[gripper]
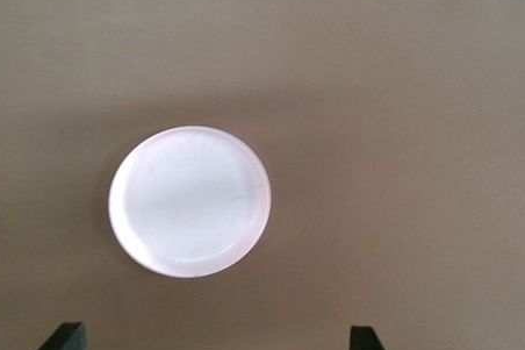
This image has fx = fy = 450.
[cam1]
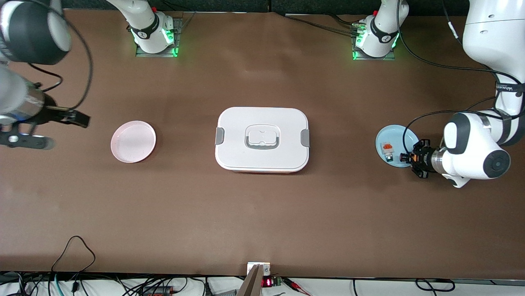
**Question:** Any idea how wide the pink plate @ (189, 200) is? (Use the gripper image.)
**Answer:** The breadth of the pink plate @ (189, 200) is about 188 mm.

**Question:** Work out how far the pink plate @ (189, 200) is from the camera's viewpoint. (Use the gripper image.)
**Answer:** The pink plate @ (189, 200) has a depth from the camera of 536 mm.

